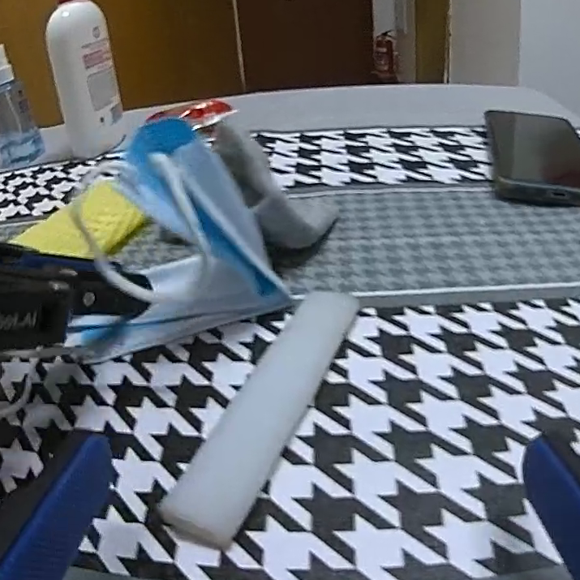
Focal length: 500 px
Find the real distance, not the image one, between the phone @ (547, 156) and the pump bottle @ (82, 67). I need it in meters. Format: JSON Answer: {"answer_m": 0.377}
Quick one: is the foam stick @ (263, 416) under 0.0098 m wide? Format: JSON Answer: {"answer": false}
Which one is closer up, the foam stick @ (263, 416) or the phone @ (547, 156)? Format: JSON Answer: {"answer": "foam stick"}
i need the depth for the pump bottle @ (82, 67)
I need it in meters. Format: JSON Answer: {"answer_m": 0.364}
